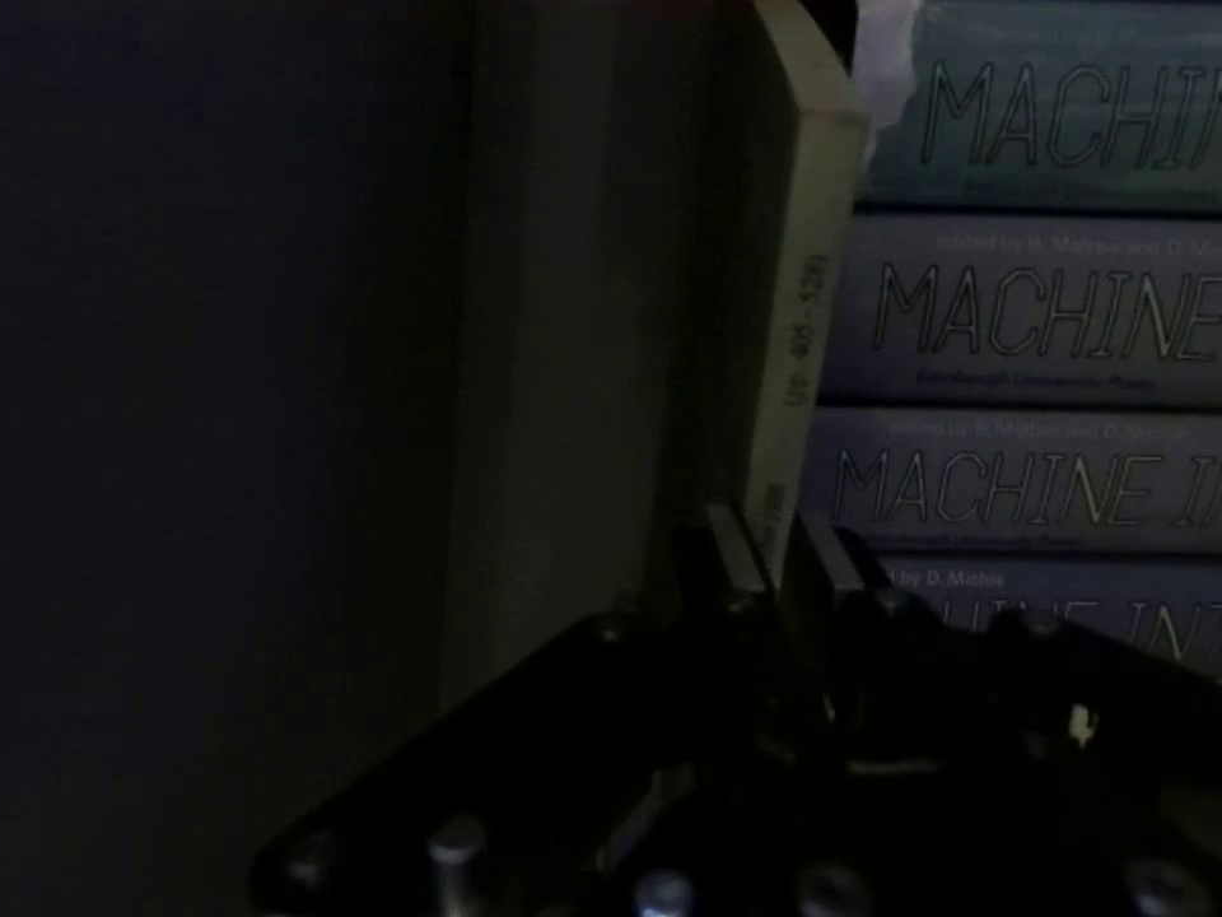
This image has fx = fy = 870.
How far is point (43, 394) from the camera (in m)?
0.081
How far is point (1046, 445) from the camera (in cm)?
20.6
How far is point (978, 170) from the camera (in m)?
0.180
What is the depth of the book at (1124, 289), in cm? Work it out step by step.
Physical span ≈ 4.1 cm
Edge pixels: (1123, 404), (1126, 219)
Span in pixels = √((1126 − 1123)² + (404 − 219)²) = 185 px
Distance from the camera = focal length × physical span / span in pixels = 870 × 4.1 / 185 = 19.3 cm
